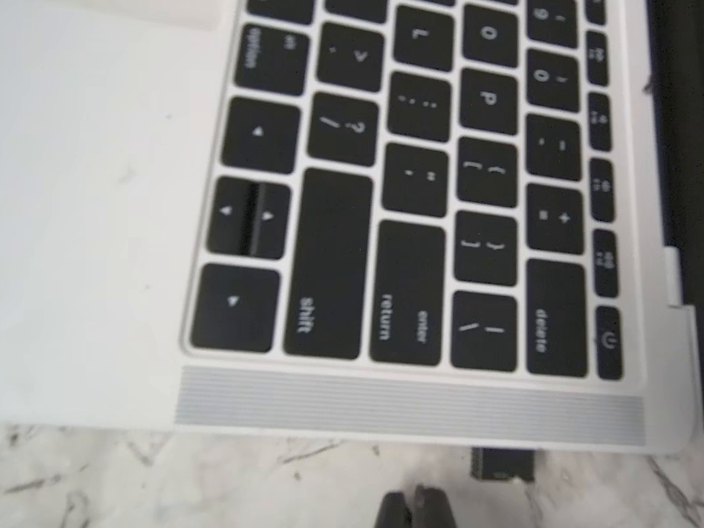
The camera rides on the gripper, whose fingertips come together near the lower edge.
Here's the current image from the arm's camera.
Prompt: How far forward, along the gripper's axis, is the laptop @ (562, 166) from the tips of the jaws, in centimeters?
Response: 5.0 centimeters

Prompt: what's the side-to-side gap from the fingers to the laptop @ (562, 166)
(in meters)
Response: Right: 0.040 meters

